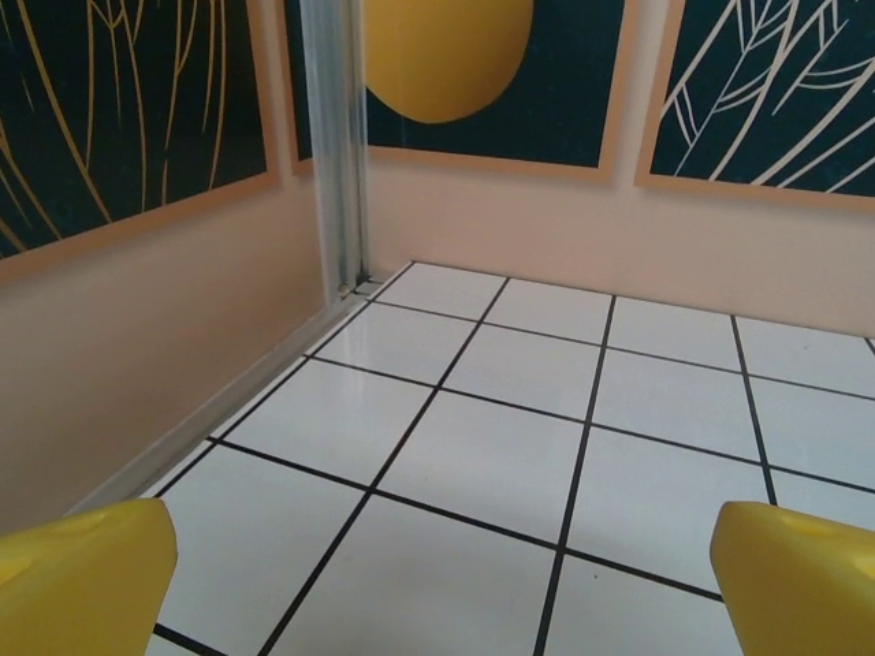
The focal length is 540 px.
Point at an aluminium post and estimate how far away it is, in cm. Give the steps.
Position in the image: (335, 151)
Edge pixels: (312, 153), (365, 151)
Size in the image = sqrt((365 - 312)**2 + (153 - 151)**2) = 53 px
Physical size ~ 5.3 cm
Distance from the camera = focal length * physical size / size in the image = 540 * 5.3 / 53 = 54.0 cm
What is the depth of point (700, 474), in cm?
29.9
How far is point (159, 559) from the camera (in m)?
0.094
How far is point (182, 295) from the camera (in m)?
0.380
